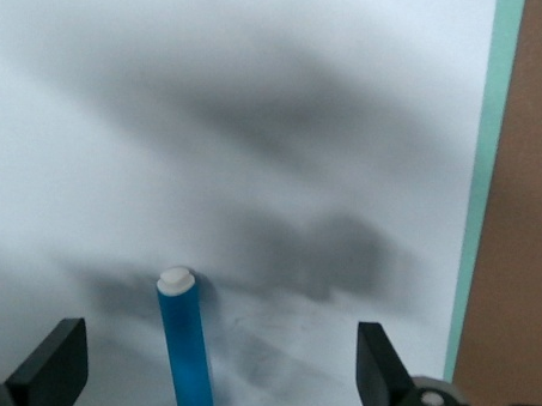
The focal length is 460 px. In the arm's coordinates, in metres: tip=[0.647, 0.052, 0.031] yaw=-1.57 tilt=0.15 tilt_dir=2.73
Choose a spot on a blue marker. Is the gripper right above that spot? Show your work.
Blue marker: at (186, 355)
Where the gripper would land: (234, 288)
Gap right in the image ≈ -0.019 m
Gap up in the image ≈ -0.022 m
Image right, in the arm's axes = (cos(yaw), sin(yaw)) = (cos(-1.57), sin(-1.57)) = (0.001, -1.000)
Image up, in the arm's axes = (-sin(yaw), cos(yaw)) = (1.000, 0.001)
Move = gap right × image right + gap up × image up = -0.019 × (0.001, -1.000) + (-0.022) × (1.000, 0.001) = (-0.022, 0.019) m
Target = tip + move = (0.647, 0.052) + (-0.022, 0.019) = (0.625, 0.071) m
Distance to move = √((-0.022)² + 0.019²) = 0.029 m
Lined up (within 0.02 m)? 0.029 ≥ 0.02, so no
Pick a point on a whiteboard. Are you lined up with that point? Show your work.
Whiteboard: at (230, 115)
Where the gripper would land: (234, 288)
Gap right in the image ≈ 0.000 m
Gap up in the image ≈ 0.073 m
Image right, in the arm's axes = (cos(yaw), sin(yaw)) = (cos(-1.57), sin(-1.57)) = (0.001, -1.000)
Image up, in the arm's axes = (-sin(yaw), cos(yaw)) = (1.000, 0.001)
Move = gap right × image right + gap up × image up = 0.000 × (0.001, -1.000) + 0.073 × (1.000, 0.001) = (0.073, 0.000) m
Target = tip + move = (0.647, 0.052) + (0.073, 0.000) = (0.720, 0.052) m
Distance to move = √(0.073² + 0.000²) = 0.073 m
Lined up (within 0.02 m)? 0.073 ≥ 0.02, so no
